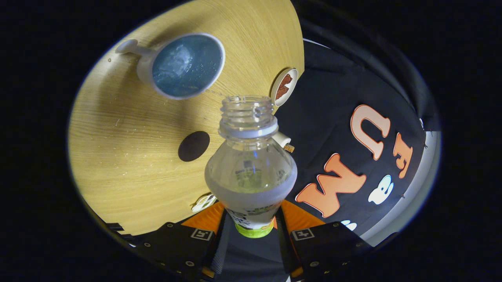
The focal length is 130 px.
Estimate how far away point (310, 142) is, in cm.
61.0
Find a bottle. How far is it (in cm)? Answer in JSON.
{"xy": [251, 172], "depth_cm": 7.3}
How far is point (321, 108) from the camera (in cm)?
60.9
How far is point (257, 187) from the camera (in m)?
0.071
